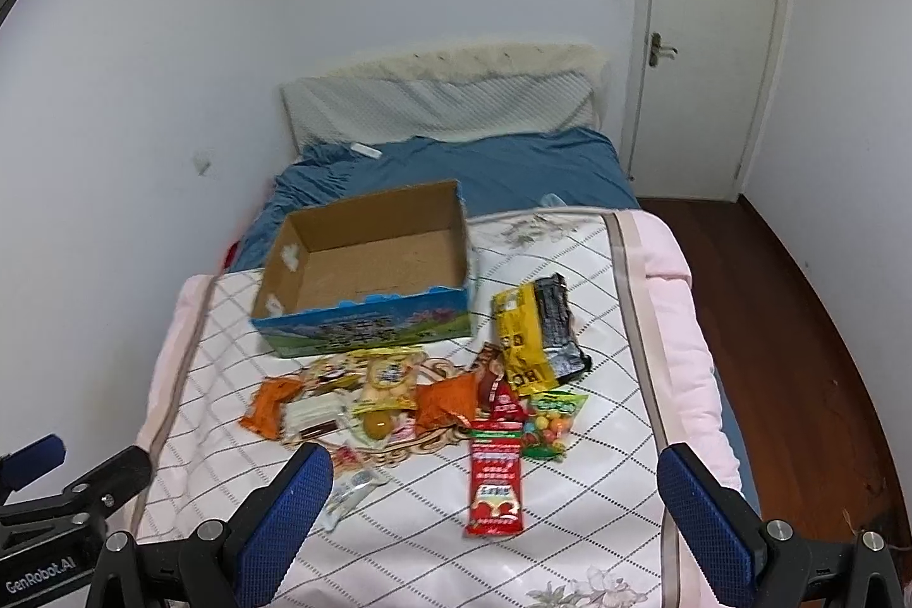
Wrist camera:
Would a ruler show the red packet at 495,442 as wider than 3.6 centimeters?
Yes
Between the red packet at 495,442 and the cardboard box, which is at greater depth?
The cardboard box
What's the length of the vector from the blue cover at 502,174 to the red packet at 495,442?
119.9 centimeters
